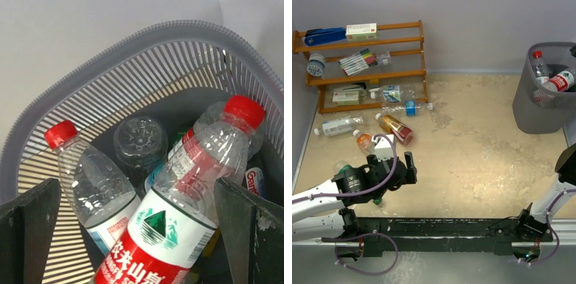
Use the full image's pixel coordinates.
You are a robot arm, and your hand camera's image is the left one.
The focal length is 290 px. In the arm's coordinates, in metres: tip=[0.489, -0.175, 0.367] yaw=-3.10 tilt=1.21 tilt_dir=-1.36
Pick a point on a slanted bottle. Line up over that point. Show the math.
Slanted bottle: pixel (185, 215)
Spot straight below the gripper: (178, 198)
Error right in the image: about 0.005 m
Error up in the image: about -0.012 m
Image right, in the arm's axes = (cos(yaw), sin(yaw)) = (cos(-3.10), sin(-3.10)) = (-0.999, -0.042)
Image up, in the arm's axes = (-sin(yaw), cos(yaw)) = (0.042, -0.999)
Move = error right * image right + error up * image up = 0.005 * (-0.999, -0.042) + (-0.012) * (0.042, -0.999) = (-0.005, 0.012) m
New position = tip + move = (0.489, -0.175) + (-0.005, 0.012) = (0.484, -0.163) m
Distance to move = sqrt((-0.005)^2 + 0.012^2) = 0.013 m
Lined up already (within 0.02 m)? 0.013 < 0.02, so yes
